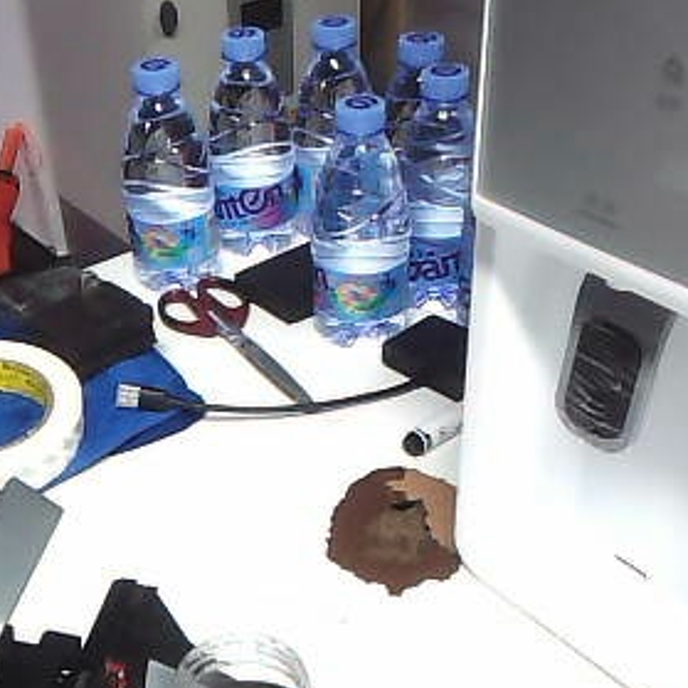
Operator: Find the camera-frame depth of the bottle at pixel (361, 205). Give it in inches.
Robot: ~28.6 inches
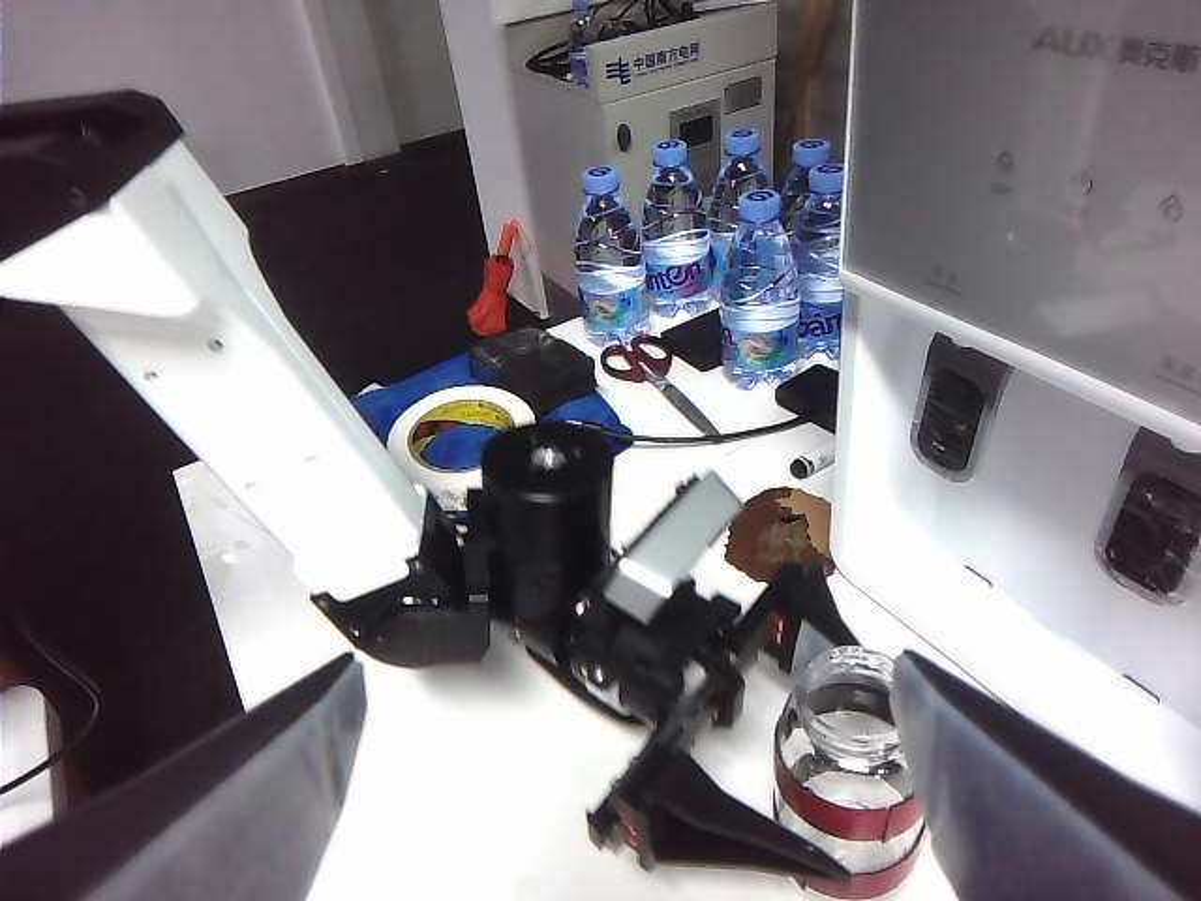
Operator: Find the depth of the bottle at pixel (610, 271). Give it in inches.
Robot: ~31.1 inches
